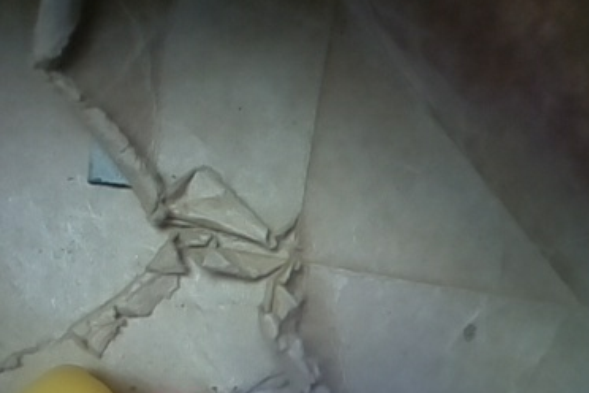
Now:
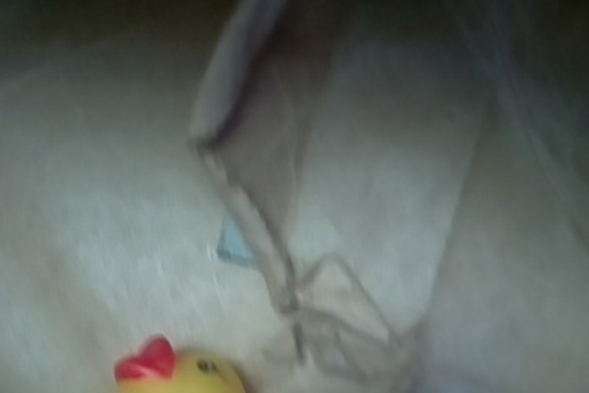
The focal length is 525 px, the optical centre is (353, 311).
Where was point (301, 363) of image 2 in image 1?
[186, 273]
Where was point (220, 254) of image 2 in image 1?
[92, 182]
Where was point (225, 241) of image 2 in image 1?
[95, 169]
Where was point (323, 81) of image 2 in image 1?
[169, 0]
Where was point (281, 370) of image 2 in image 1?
[167, 282]
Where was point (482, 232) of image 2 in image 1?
[344, 127]
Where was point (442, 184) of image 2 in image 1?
[299, 86]
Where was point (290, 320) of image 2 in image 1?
[169, 234]
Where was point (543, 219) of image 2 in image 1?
[400, 109]
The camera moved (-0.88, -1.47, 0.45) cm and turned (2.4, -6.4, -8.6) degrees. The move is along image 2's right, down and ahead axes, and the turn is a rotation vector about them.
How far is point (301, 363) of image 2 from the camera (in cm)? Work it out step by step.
Same point in image 1: (186, 273)
Lens distortion: small
With the camera's turn undone = (186, 273) rotated by (-2.4, 6.4, 8.6) degrees = (254, 276)
Parallax in y = 276 - 363 = -87 px
Pixels from centre = 276 - 311 = -35 px
Depth = (focal length * move down - pixels from centre * move ahead) / parallax = (525 * (-1.47) - (-35) * 0.45) / (-87) = (-771.75 - (-15.75)) / (-87) = -756 / (-87) = 8.7 cm
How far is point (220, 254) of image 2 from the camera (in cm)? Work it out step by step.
Same point in image 1: (92, 182)
Lens distortion: small
With the camera's turn undone = (92, 182) rotated by (-2.4, 6.4, 8.6) degrees = (183, 179)
Parallax in y = 179 - 254 = -75 px
Pixels from centre = 179 - 311 = -132 px
Depth = (focal length * move down - pixels from centre * move ahead) / parallax = (525 * (-1.47) - (-132) * 0.45) / (-75) = (-771.75 - (-59.4)) / (-75) = -712.35 / (-75) = 9.5 cm
